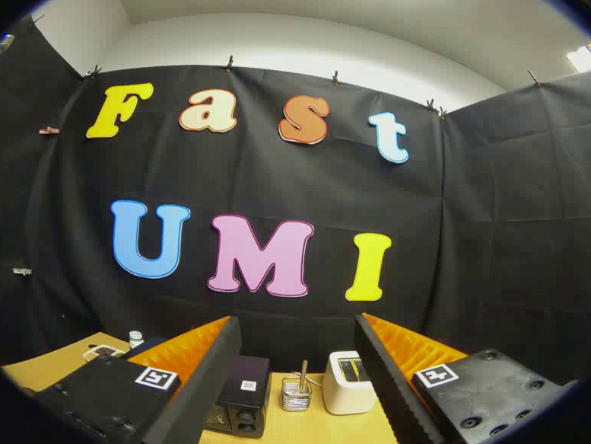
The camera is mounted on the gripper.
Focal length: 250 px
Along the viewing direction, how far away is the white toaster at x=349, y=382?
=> 476 millimetres
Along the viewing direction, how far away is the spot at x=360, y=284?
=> 917 millimetres
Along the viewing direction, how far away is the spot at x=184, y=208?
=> 863 millimetres
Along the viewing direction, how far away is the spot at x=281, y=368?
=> 837 millimetres
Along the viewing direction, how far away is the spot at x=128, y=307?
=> 789 millimetres
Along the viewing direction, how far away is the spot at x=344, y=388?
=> 450 millimetres
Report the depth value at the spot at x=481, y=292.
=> 757 millimetres
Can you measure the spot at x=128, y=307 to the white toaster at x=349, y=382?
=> 866 millimetres
